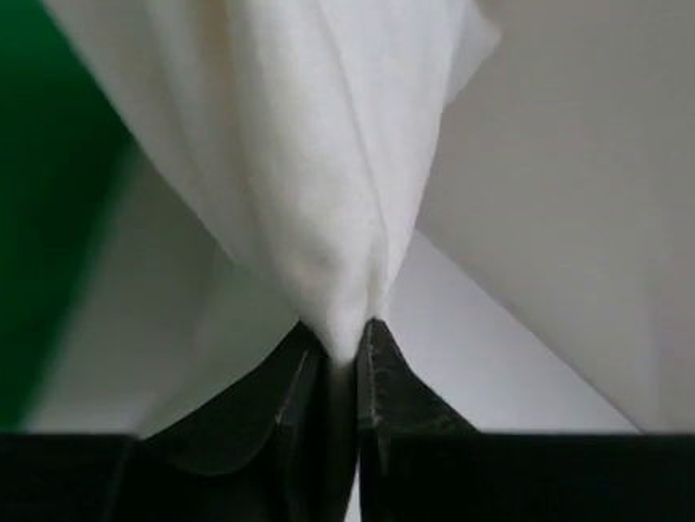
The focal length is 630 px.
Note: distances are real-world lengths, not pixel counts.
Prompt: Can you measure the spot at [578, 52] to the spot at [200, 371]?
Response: Just about 25.5 cm.

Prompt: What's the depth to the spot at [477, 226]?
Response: The camera is 47.3 cm from the spot at [477, 226].

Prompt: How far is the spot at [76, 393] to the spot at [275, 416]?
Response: Approximately 23.8 cm.

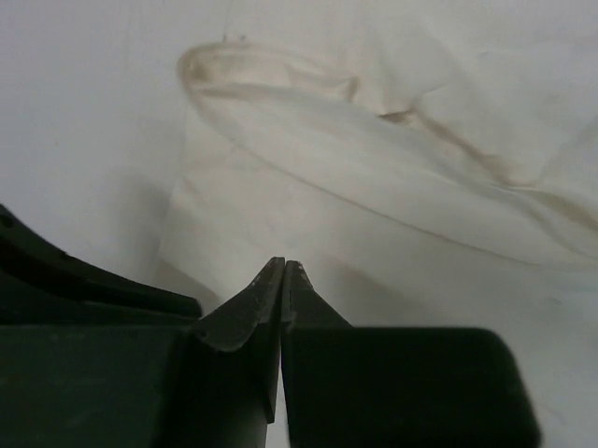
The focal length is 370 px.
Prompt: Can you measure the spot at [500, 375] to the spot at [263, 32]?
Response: Just about 24.1 cm.

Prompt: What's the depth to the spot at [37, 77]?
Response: The camera is 33.2 cm from the spot at [37, 77].

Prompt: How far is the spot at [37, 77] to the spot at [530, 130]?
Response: Approximately 39.6 cm.

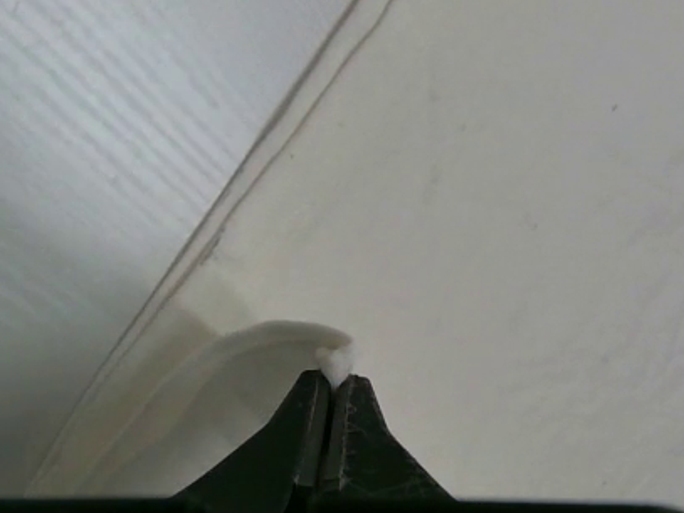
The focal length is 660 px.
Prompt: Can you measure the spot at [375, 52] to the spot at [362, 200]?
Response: Just about 4.3 cm.

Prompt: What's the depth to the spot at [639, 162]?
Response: The camera is 29.0 cm from the spot at [639, 162].

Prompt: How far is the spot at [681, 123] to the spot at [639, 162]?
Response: Approximately 3.6 cm.

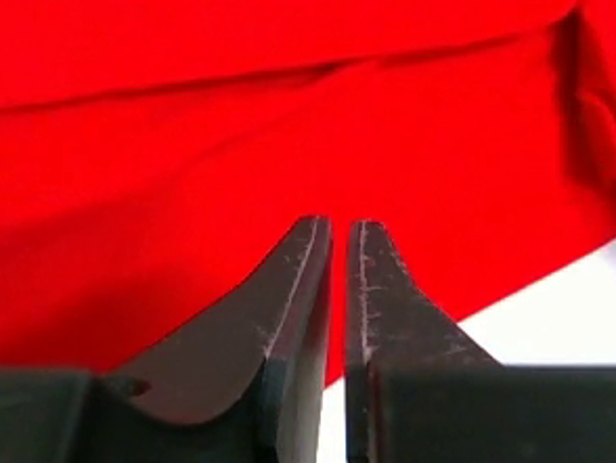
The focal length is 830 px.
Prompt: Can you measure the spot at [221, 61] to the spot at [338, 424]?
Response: Just about 11.4 cm.

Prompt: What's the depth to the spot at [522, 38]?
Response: The camera is 28.1 cm from the spot at [522, 38].

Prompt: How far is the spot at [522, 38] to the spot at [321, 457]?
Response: Approximately 15.5 cm.

